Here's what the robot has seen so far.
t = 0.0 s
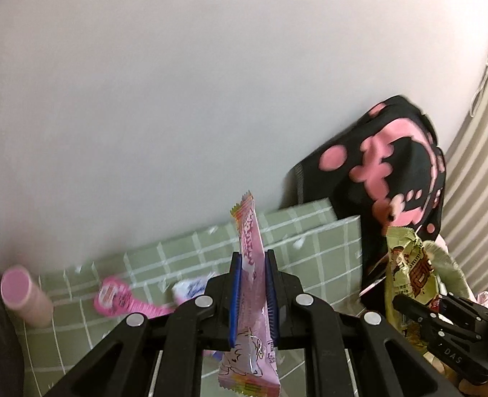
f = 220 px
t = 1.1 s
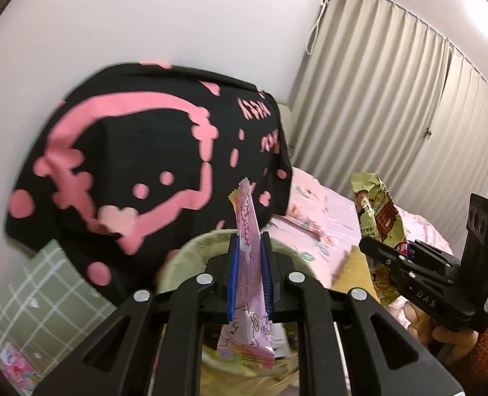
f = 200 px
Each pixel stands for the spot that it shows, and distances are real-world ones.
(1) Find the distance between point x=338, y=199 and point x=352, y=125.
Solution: 743 millimetres
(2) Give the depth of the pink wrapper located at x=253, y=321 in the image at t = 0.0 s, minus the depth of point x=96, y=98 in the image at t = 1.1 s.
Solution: -92 millimetres
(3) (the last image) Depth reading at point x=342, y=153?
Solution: 1773 millimetres
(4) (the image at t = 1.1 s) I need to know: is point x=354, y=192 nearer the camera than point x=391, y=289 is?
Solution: nope
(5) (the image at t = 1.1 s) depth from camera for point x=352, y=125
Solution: 1617 millimetres
